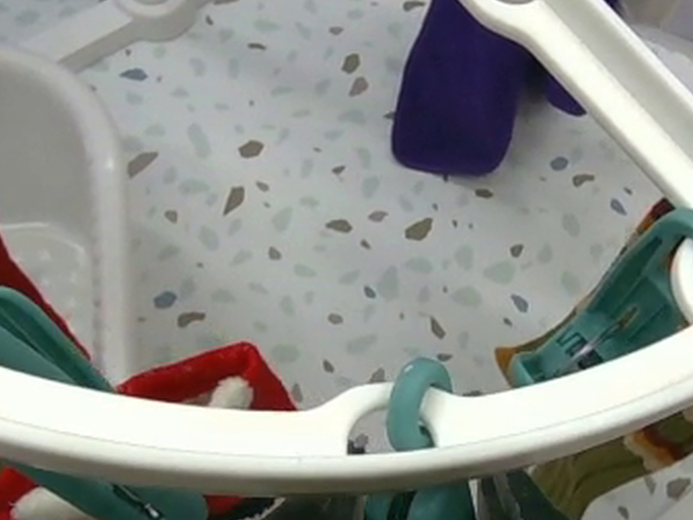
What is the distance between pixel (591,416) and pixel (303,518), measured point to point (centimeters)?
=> ~4.2 cm
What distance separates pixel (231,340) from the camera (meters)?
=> ~0.562 m
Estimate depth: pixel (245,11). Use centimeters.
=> ~69.2 cm
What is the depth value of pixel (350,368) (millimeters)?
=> ~554 mm
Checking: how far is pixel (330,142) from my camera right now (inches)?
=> ~25.1 in
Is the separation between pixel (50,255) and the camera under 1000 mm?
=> yes
